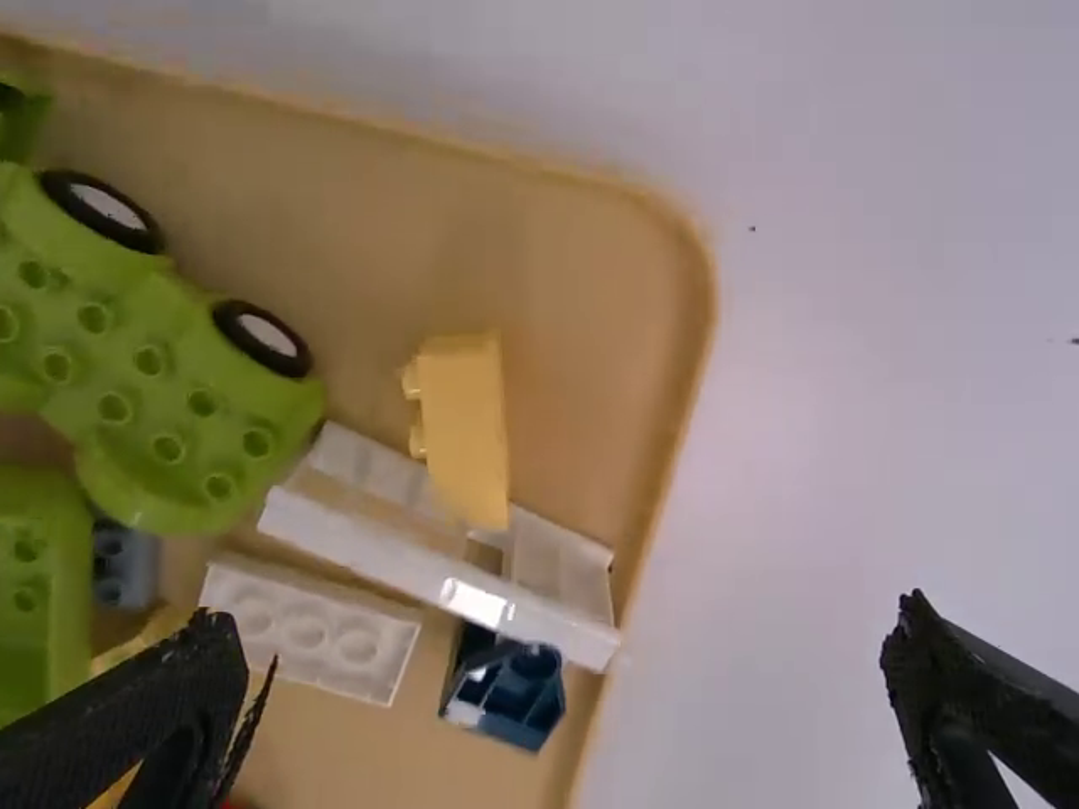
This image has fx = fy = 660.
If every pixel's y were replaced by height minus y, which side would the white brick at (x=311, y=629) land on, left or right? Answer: left
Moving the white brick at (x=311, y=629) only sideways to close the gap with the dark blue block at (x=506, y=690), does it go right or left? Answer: right
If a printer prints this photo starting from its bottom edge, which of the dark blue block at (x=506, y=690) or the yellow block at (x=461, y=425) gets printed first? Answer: the dark blue block
